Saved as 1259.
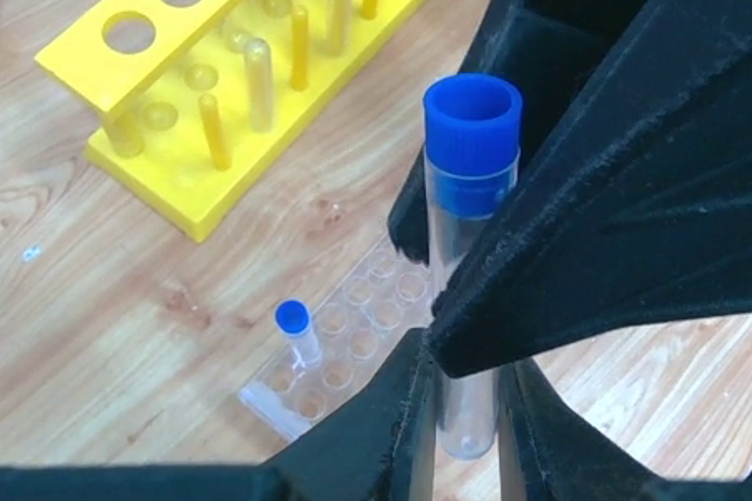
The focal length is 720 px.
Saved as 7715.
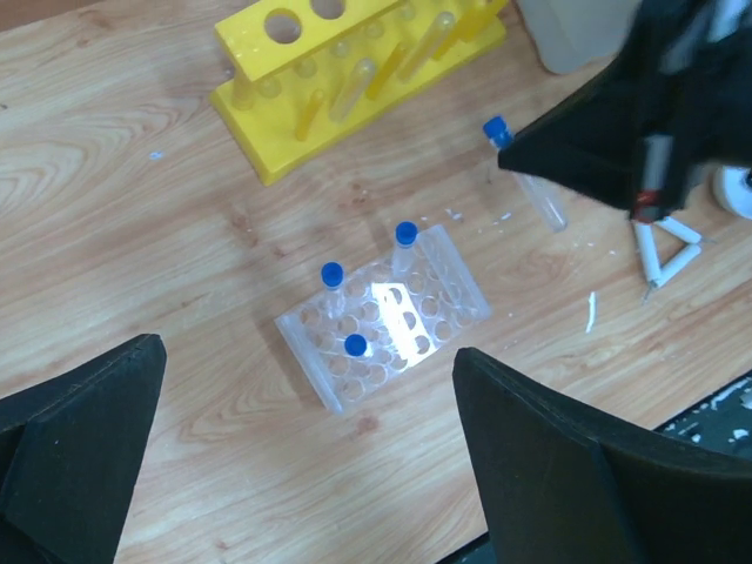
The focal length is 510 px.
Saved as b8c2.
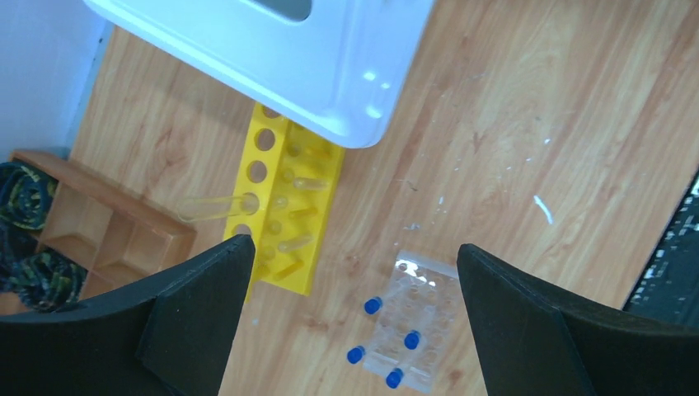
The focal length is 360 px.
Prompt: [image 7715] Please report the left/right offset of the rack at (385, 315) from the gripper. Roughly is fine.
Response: right: 5 cm

